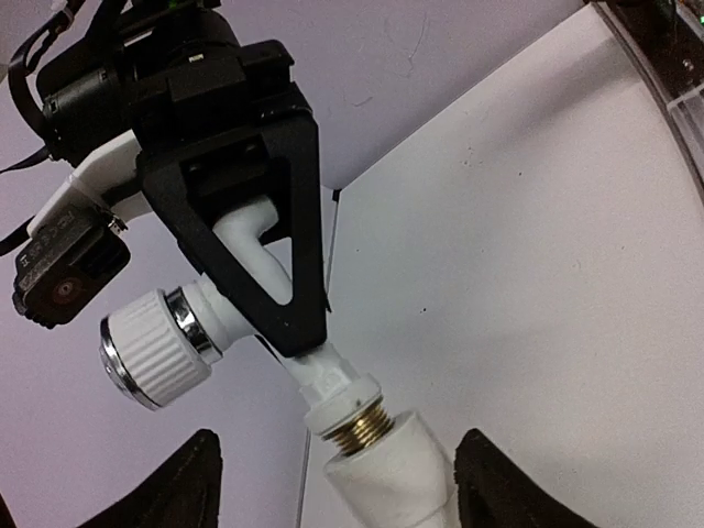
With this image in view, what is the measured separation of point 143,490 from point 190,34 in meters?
0.192

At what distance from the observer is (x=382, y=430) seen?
0.106 metres

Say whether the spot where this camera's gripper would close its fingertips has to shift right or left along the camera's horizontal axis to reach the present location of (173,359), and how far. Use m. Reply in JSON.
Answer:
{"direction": "left", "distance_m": 0.054}

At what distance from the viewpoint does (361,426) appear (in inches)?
4.13

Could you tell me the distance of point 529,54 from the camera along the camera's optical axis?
0.480 metres

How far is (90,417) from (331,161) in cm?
75.7

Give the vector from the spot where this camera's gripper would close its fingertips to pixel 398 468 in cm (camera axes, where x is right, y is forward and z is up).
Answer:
(1.7, 0.7, -1.2)

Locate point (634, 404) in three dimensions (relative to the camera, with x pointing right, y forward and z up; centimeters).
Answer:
(25.9, 24.5, -13.0)

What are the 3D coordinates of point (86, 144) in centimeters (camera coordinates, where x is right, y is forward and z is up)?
(-14.0, 16.6, 6.2)

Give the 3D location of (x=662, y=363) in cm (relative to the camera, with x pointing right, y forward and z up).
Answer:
(27.9, 23.4, -9.2)

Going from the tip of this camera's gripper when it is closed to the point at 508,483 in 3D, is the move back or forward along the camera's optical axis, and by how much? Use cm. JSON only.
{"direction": "back", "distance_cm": 2.6}

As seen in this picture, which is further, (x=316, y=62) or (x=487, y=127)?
(x=316, y=62)

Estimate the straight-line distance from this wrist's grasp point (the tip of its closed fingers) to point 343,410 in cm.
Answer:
1.3

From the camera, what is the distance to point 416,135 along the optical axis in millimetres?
705

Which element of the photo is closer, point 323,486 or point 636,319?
point 636,319

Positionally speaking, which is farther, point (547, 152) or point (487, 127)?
point (487, 127)

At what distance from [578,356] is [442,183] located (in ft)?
1.180

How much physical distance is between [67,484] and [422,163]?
899mm

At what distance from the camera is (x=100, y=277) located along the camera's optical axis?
139mm

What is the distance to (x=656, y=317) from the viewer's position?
25.3cm

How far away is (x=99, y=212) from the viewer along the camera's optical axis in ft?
0.437

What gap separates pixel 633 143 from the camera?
30.9 centimetres

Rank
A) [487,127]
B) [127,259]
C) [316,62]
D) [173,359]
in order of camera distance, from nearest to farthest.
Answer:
[173,359] → [127,259] → [487,127] → [316,62]

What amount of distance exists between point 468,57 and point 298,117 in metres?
0.573

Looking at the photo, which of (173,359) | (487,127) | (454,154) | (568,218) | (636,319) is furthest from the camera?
(454,154)

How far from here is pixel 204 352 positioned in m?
0.114
